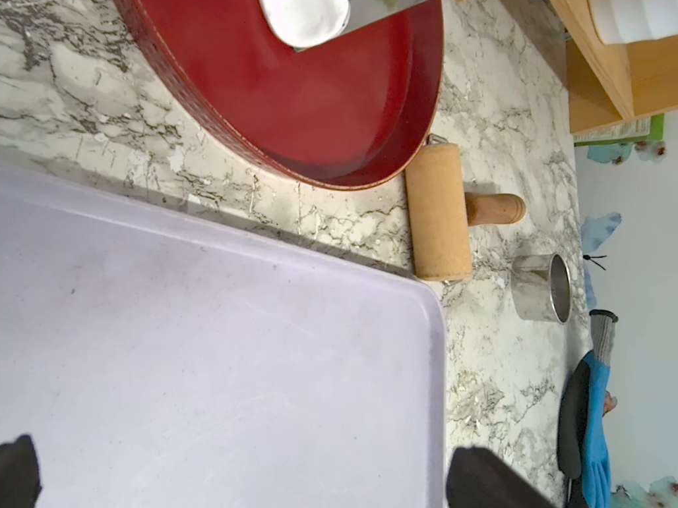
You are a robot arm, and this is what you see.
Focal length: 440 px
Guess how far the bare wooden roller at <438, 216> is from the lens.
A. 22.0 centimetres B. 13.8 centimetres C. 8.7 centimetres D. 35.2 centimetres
D.
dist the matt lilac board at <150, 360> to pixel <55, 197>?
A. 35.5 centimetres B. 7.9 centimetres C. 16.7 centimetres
B.
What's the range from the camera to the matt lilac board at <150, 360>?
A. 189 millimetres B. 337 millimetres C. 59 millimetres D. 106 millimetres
A.
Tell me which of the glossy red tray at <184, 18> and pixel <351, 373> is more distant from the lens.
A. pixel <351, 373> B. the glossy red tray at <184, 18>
A.
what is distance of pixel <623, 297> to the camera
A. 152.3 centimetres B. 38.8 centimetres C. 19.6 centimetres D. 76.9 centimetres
D.
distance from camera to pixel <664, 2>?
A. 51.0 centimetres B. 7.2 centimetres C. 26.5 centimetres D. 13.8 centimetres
A.
